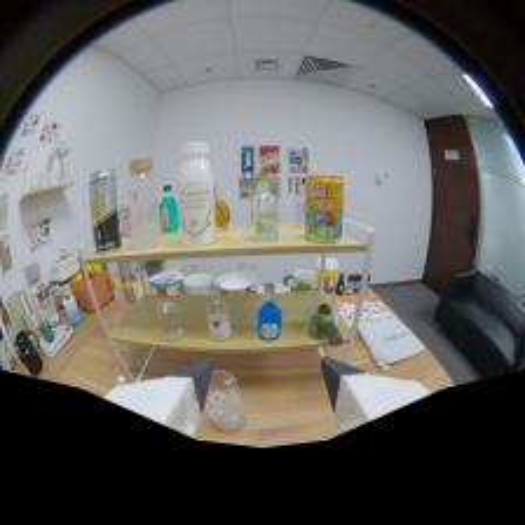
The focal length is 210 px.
The yellow can — how wide is it in reality?
1) 10.5 cm 2) 4.8 cm
2)
Given the yellow can and the small blue bottle at [268, 319], return the one closer to the camera.
1) the yellow can 2) the small blue bottle
1)
